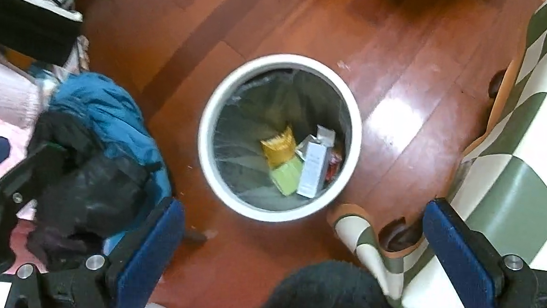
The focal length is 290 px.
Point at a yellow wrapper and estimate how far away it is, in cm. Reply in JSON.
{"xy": [277, 149], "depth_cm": 59.2}
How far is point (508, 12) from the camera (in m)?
0.662
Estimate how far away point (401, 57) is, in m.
0.693
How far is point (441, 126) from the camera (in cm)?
62.1
